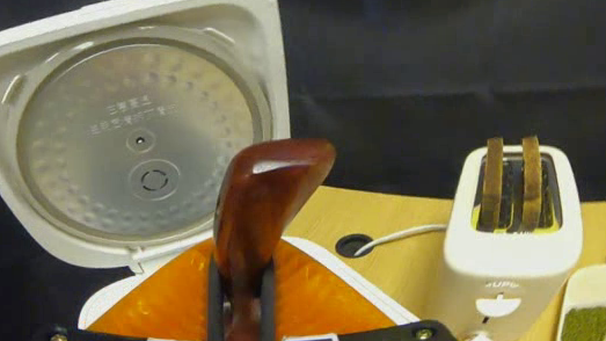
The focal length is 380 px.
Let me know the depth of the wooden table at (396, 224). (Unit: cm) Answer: Estimated at 58.0 cm.
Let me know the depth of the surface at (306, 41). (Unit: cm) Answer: Estimated at 65.1 cm.
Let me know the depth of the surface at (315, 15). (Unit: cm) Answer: Estimated at 61.8 cm.
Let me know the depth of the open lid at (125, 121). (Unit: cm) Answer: Estimated at 22.1 cm.
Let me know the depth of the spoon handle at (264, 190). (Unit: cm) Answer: Estimated at 9.6 cm.
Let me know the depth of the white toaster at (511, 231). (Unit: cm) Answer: Estimated at 28.9 cm.
